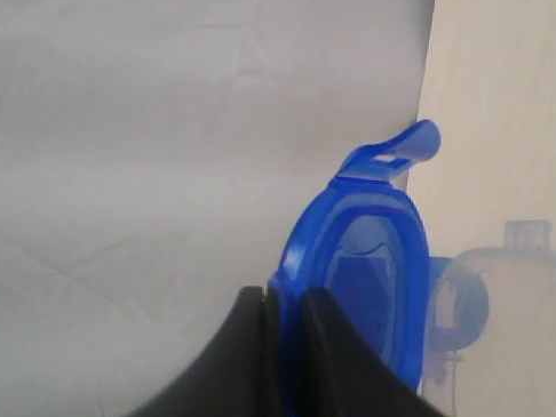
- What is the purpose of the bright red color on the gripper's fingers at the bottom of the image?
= The gripper's fingers are black, not red.
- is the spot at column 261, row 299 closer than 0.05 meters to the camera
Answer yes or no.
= no
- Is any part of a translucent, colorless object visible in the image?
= Yes, it is.
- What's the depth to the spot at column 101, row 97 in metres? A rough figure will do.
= 0.47
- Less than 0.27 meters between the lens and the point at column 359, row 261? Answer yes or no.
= yes
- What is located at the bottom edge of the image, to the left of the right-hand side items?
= It is a dark, blurry gripper with two pointed fingers.
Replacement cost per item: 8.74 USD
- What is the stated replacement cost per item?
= The stated replacement cost is 8.74 USD per item.
